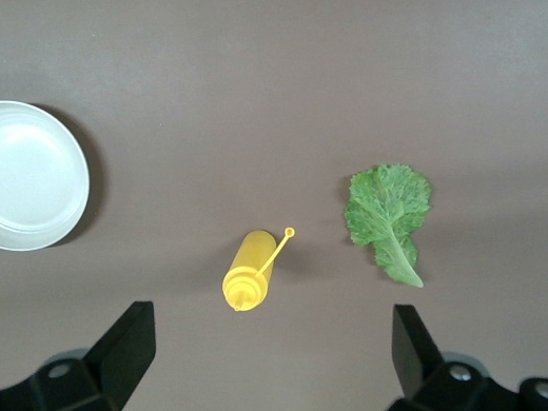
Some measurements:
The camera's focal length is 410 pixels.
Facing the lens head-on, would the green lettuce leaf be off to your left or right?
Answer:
left
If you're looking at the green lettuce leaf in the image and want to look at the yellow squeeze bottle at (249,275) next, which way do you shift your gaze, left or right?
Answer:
left
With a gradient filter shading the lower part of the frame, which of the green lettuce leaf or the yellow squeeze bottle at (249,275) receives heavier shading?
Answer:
the yellow squeeze bottle
